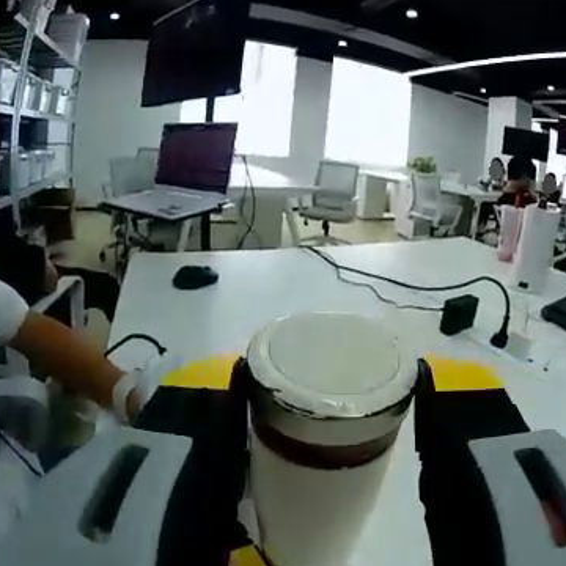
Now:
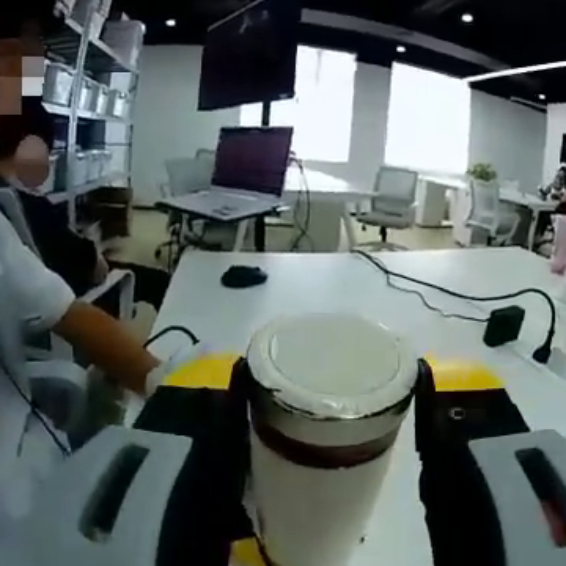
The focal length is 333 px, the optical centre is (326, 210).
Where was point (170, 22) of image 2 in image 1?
[114, 16]
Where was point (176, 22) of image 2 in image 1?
[120, 16]
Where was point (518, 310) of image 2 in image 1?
[471, 299]
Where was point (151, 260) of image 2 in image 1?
[97, 263]
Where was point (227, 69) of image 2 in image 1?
[172, 65]
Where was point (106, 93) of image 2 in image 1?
[49, 90]
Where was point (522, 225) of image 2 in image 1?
[464, 216]
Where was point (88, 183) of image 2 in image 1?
[32, 185]
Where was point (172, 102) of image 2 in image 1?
[115, 99]
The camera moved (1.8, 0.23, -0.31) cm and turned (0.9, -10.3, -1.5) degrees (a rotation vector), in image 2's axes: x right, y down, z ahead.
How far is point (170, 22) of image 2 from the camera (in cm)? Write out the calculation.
Match in image 1: (114, 16)
Lens distortion: too large to triangulate
Depth by eye: about 363.1 cm
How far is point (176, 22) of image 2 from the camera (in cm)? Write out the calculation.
Match in image 1: (120, 16)
Lens distortion: too large to triangulate
Depth by eye: about 370.3 cm
